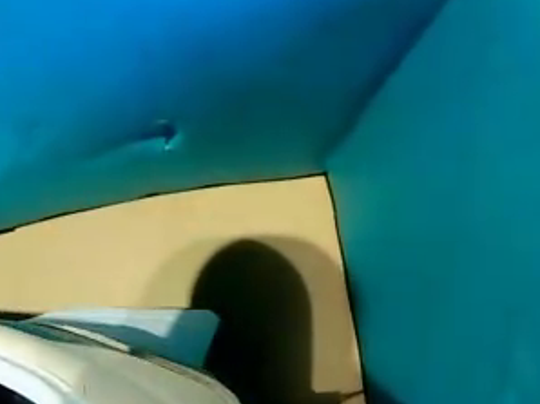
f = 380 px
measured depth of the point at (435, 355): 0.097 metres.
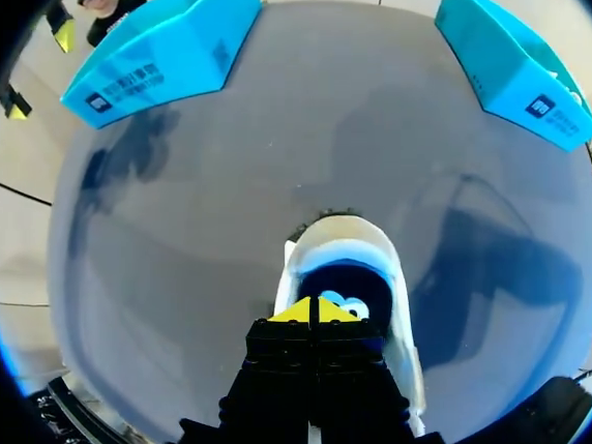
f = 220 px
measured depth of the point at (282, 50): 0.269 metres.
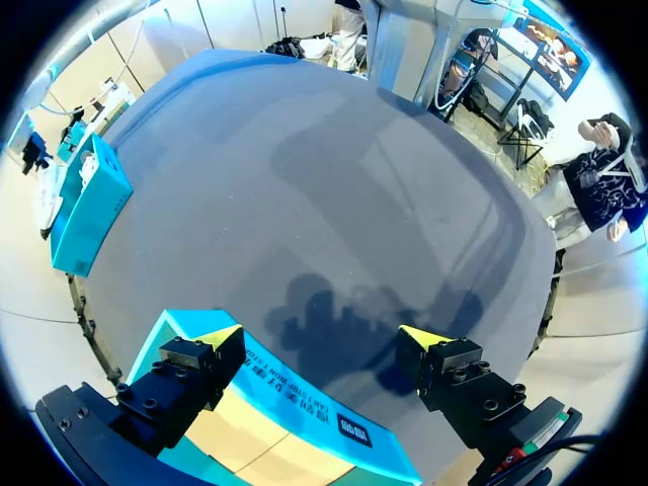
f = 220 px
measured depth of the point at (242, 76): 0.477 metres.
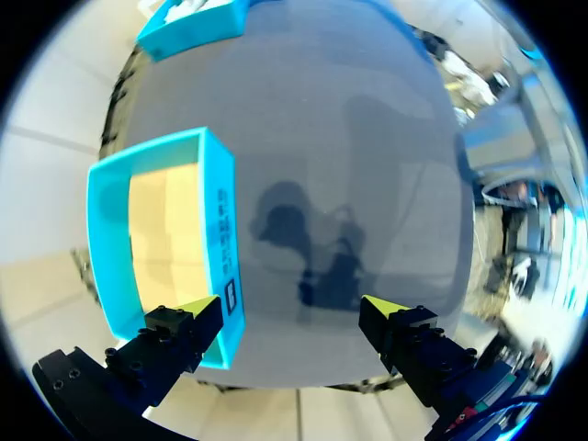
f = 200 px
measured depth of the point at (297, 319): 0.382 metres.
